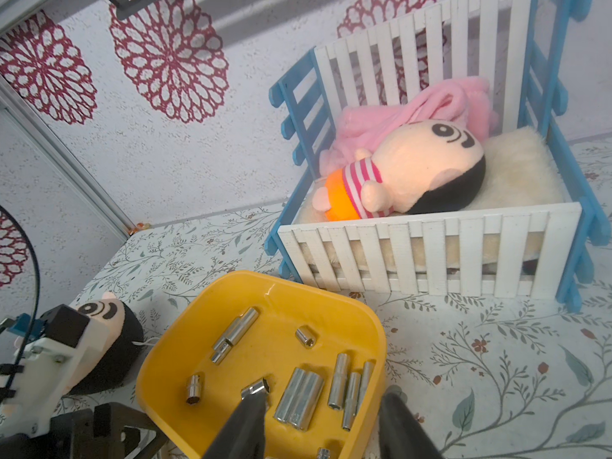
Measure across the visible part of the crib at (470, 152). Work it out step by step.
Actual size ≈ 30.1 cm
Edges: (295, 147), (572, 155)
Size in pixels = √((572 - 295)² + (155 - 147)²) = 277 px
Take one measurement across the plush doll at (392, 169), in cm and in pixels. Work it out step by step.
Actual size ≈ 15.9 cm
Edges: (329, 175), (484, 161)
Size in pixels = √((484 - 329)² + (175 - 161)²) = 156 px
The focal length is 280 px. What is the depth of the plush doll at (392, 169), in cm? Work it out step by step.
Distance from the camera = focal length × actual size / size in pixels = 280 × 15.9 / 156 = 28.5 cm
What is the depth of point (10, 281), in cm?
58.0
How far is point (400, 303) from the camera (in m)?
0.329
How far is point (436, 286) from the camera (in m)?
0.309
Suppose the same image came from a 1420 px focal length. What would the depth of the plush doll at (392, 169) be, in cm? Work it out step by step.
Distance from the camera = focal length × actual size / size in pixels = 1420 × 15.9 / 156 = 144.7 cm
